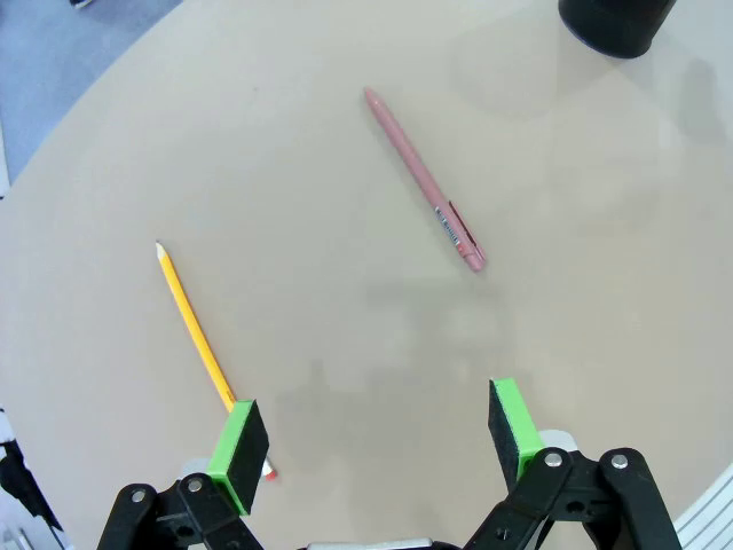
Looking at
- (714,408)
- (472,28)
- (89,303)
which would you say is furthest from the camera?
(89,303)

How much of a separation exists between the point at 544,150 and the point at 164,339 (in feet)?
0.960

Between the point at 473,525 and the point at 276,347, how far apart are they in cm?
17.2

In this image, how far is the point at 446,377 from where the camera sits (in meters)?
0.241

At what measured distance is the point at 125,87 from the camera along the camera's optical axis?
1.003ft

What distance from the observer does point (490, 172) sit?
248 millimetres

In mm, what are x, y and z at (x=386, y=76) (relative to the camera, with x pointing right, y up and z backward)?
(11, 147, -265)

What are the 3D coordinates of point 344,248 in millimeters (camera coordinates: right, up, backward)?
(-16, 24, -258)

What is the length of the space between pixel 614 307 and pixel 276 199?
0.230 m

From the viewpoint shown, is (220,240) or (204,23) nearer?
(220,240)

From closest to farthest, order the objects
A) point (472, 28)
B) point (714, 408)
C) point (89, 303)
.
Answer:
point (714, 408), point (472, 28), point (89, 303)

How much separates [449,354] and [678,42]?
322 mm

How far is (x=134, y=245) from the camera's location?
0.285 metres

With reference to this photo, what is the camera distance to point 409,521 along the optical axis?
236 mm

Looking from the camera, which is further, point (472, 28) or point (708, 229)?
point (472, 28)

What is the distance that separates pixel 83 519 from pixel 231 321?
26.2 cm

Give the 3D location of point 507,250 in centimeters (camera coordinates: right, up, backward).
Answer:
(8.4, 2.2, -24.2)

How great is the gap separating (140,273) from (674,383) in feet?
1.271

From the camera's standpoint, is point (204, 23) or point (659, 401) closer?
point (659, 401)

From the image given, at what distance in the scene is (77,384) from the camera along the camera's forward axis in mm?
285

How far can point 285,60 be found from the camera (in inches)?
10.99

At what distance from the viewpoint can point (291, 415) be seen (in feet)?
0.833

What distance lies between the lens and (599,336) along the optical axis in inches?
9.00
